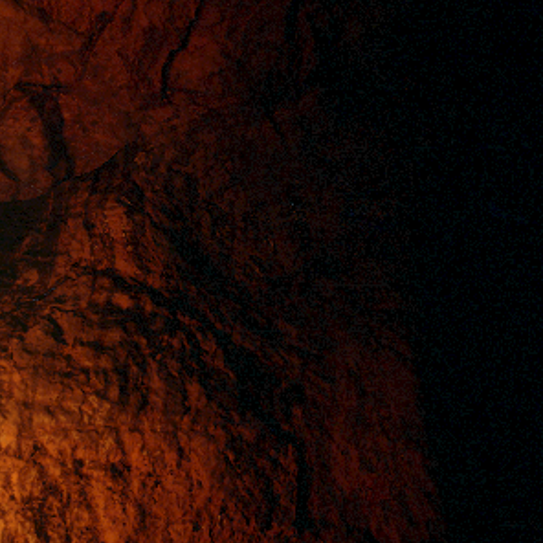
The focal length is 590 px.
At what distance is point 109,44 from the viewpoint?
151 inches

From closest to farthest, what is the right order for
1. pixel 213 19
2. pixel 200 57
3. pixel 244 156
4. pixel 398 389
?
pixel 213 19 < pixel 200 57 < pixel 398 389 < pixel 244 156

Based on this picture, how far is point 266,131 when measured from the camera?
4354mm

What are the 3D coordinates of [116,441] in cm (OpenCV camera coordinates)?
(-101, 108, 379)

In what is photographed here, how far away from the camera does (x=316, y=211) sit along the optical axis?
182 inches

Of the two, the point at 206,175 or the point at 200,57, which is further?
the point at 206,175

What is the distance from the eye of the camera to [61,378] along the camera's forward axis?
3.91 metres

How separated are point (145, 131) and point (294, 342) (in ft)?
6.42

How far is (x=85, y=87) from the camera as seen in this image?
414cm

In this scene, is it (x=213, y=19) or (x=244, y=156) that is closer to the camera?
(x=213, y=19)

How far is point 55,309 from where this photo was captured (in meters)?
4.32

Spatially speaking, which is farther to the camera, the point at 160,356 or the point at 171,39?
the point at 160,356

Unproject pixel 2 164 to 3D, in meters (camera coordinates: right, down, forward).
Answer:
(-2.23, -0.90, 4.68)

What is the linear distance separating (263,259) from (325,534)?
2.05 metres

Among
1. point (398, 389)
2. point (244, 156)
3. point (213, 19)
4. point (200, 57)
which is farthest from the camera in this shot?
point (244, 156)

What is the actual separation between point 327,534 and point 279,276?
1877 mm

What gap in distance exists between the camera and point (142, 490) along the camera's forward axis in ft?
12.0

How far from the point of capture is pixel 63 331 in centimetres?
417

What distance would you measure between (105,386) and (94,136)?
1.94 meters

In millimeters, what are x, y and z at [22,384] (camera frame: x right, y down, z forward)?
(-1666, 742, 3865)

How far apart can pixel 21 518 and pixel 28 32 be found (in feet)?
10.0

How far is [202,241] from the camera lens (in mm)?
4732

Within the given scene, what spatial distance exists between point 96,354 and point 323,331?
166 centimetres
